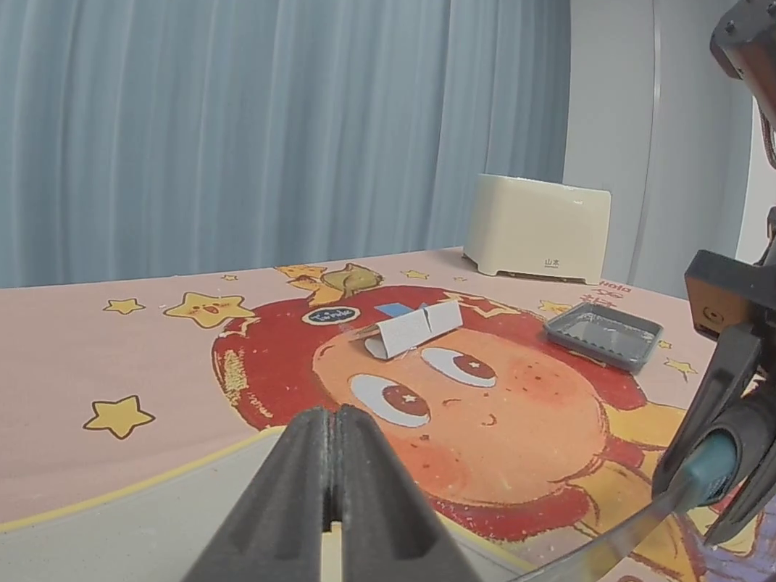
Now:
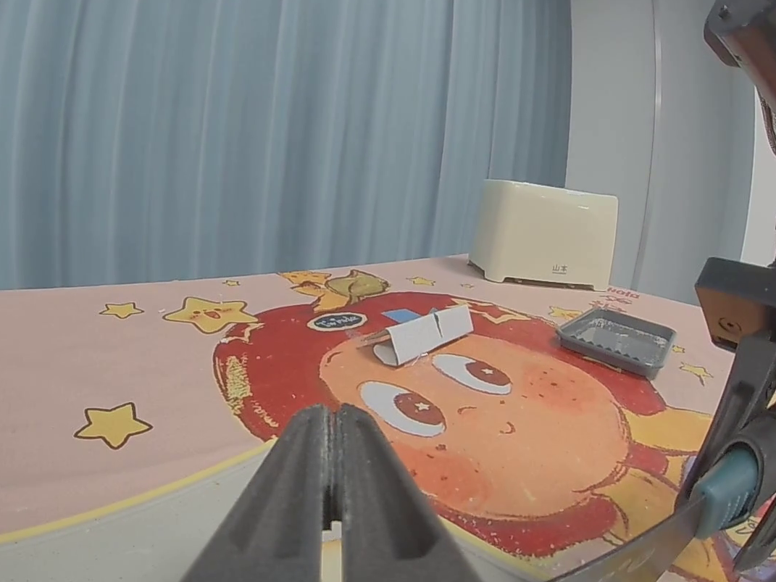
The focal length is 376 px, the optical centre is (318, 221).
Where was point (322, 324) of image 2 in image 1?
[317, 318]
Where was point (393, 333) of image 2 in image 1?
[383, 327]
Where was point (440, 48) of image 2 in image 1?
[438, 40]
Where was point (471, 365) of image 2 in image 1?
[458, 359]
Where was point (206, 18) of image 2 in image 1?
[203, 13]
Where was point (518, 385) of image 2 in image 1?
[503, 378]
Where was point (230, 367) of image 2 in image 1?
[228, 360]
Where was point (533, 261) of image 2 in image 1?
[526, 255]
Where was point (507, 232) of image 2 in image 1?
[500, 226]
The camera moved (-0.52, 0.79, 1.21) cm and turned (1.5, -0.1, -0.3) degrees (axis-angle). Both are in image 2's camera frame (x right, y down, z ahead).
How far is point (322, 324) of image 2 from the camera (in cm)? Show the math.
Match in image 1: (317, 318)
Lens distortion: small
Corrected for the turn = (317, 318) rotated by (-1.5, 0.1, 0.3) degrees = (317, 329)
Shift in x = 317 − 322 = -5 px, too small to triangulate
Depth ≈ 34.0 cm
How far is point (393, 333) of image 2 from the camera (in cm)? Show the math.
Match in image 1: (383, 327)
Lens distortion: small
Corrected for the turn = (383, 327) rotated by (-1.5, 0.1, 0.3) degrees = (384, 338)
Shift in x = 384 − 393 = -9 px, too small to triangulate
Depth ≈ 27.3 cm
